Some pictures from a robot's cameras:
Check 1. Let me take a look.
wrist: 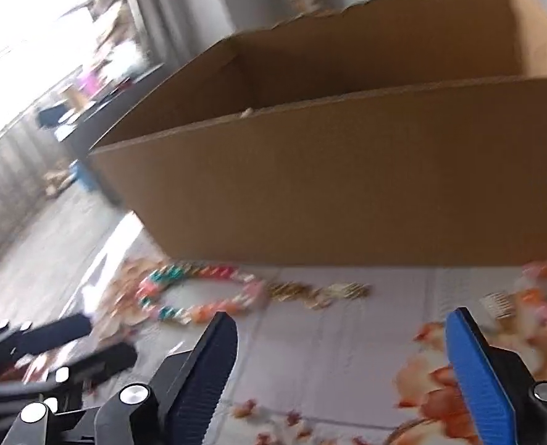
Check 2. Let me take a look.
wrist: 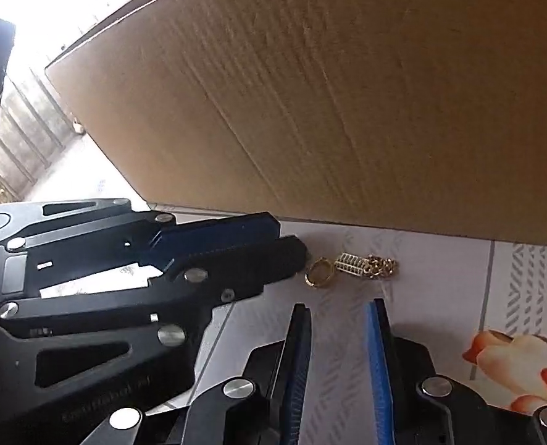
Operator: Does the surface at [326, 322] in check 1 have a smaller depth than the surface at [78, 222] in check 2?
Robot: no
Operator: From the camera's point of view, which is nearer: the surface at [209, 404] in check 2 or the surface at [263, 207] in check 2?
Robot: the surface at [209, 404] in check 2
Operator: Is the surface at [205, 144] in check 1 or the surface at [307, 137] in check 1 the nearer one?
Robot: the surface at [307, 137] in check 1
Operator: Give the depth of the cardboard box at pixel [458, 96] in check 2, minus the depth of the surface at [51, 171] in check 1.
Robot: -2.124 m
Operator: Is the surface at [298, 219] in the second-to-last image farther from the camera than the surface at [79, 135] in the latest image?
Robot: no
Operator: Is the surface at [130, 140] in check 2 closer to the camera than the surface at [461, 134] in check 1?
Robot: no
